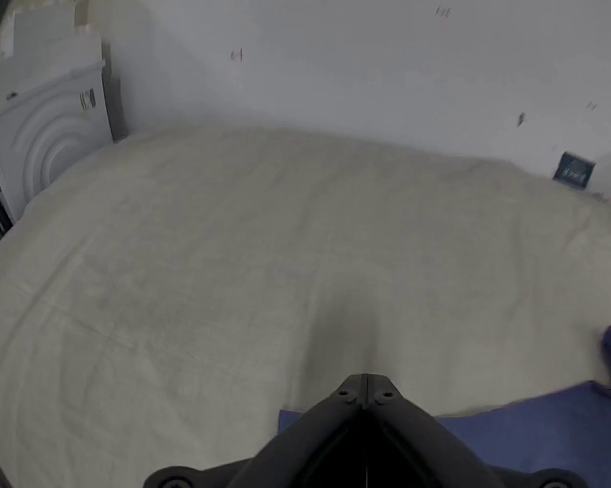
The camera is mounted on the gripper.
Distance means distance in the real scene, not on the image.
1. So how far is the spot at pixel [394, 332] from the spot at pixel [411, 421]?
~0.228 metres
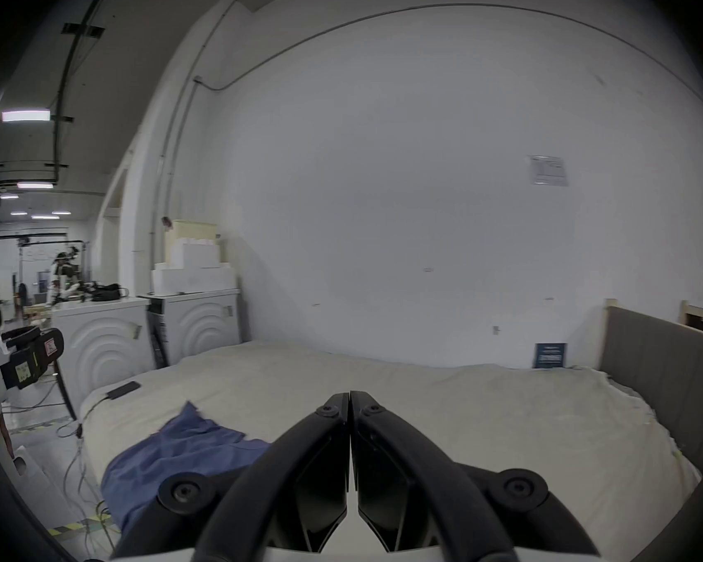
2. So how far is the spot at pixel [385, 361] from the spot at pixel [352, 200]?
~0.884 metres
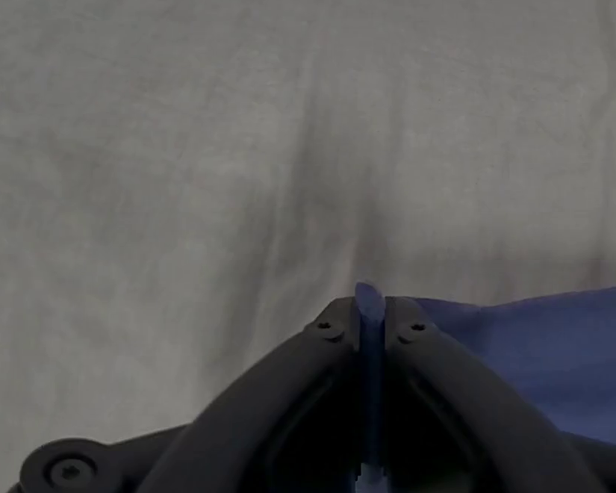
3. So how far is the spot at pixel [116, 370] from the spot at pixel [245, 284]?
~0.086 metres
